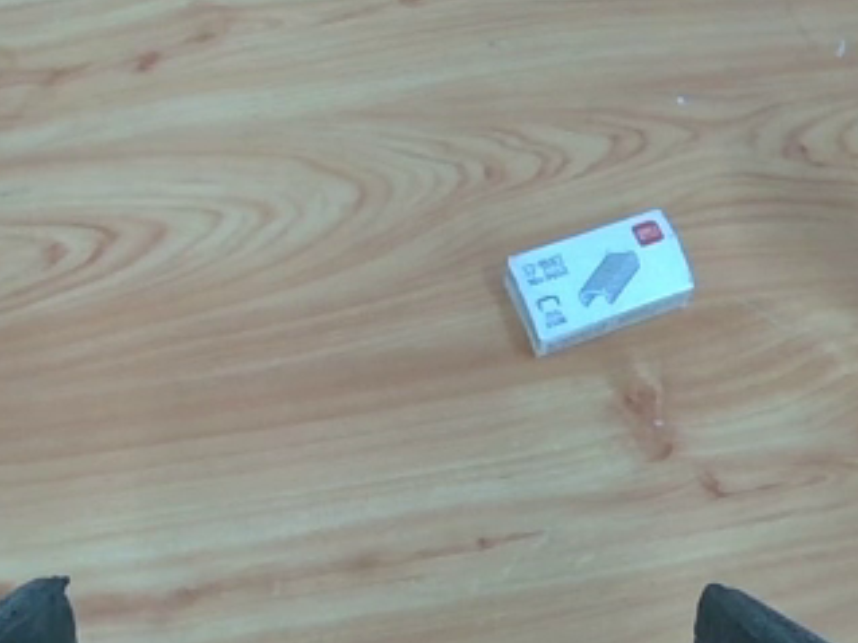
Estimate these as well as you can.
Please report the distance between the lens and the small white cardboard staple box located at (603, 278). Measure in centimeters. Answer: Depth: 37.1 centimeters.
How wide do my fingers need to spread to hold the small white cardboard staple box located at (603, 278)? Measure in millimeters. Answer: Roughly 33 millimeters.
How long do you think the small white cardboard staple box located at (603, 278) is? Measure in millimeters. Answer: I'd say 56 millimeters.
